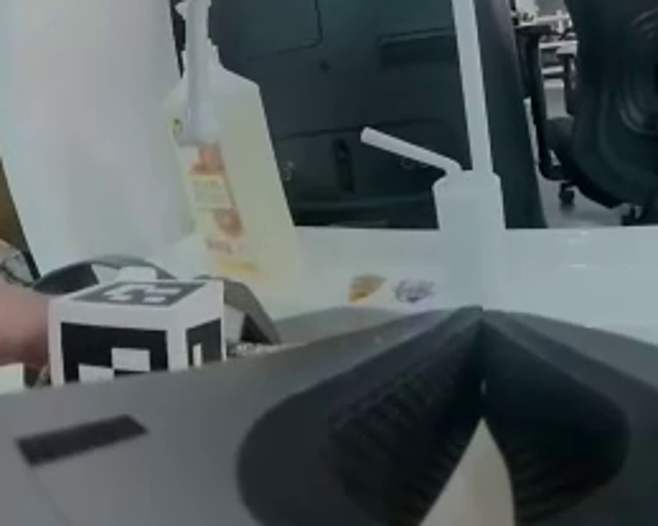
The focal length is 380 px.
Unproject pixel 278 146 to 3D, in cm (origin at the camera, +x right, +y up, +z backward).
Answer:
(-8.7, 17.9, -62.7)

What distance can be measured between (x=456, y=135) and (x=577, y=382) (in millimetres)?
497

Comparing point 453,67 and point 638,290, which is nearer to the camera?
point 638,290

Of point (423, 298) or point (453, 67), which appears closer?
point (423, 298)

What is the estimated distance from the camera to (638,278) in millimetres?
264

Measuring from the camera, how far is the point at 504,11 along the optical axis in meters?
0.449

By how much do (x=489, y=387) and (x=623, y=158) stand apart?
610 mm

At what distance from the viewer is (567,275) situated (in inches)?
12.01

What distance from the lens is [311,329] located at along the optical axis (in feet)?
1.224

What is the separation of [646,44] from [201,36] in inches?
25.02

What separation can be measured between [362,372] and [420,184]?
19.97 inches

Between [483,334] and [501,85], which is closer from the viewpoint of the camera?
[483,334]

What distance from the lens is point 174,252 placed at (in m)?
0.585

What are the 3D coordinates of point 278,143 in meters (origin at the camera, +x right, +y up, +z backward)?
(-0.087, 0.183, -0.625)

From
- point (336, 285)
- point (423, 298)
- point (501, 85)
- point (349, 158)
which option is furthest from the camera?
point (349, 158)

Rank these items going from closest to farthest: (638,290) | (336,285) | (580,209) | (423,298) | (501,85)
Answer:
1. (638,290)
2. (423,298)
3. (336,285)
4. (501,85)
5. (580,209)

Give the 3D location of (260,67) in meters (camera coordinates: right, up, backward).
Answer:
(-0.123, 0.288, -0.573)

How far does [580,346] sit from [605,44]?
0.621 metres

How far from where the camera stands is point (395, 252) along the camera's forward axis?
426mm

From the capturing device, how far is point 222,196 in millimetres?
411

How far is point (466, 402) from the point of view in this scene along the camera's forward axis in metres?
0.111

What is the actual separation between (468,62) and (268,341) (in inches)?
10.36

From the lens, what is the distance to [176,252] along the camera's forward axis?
23.06 inches
